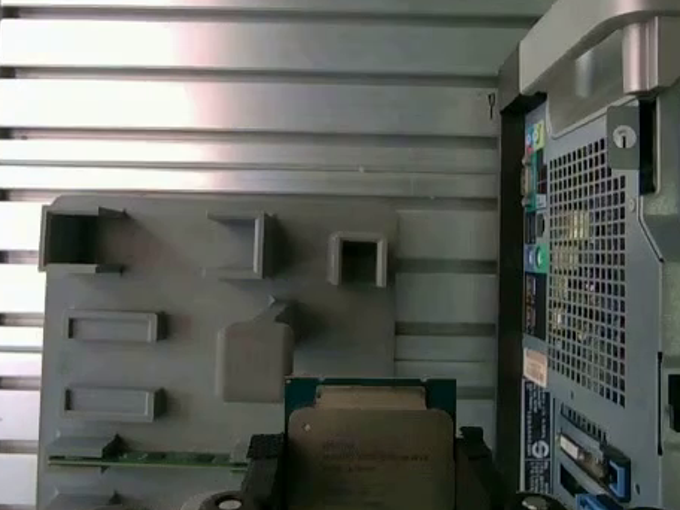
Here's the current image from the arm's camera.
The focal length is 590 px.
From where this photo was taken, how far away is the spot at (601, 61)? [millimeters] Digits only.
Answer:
250
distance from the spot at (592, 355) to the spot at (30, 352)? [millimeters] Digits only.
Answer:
329
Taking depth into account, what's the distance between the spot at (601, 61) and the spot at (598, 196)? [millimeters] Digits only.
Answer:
58
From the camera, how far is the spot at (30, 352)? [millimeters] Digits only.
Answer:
376
